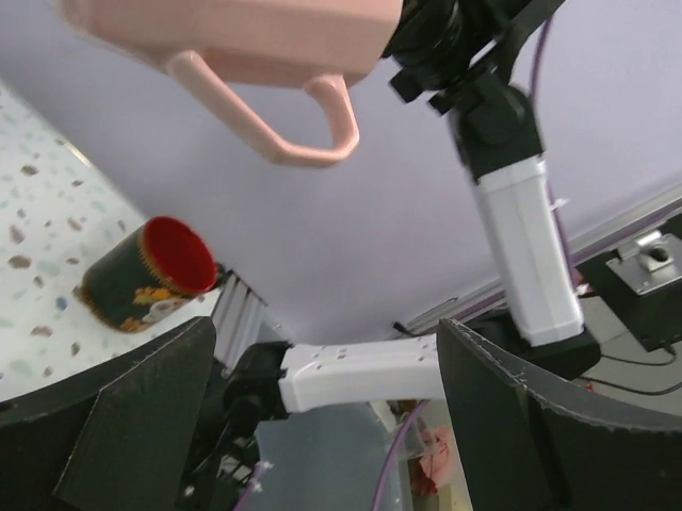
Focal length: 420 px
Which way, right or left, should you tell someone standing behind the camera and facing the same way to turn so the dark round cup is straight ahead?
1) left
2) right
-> 1
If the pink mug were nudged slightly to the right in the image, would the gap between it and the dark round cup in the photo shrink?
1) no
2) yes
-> 1
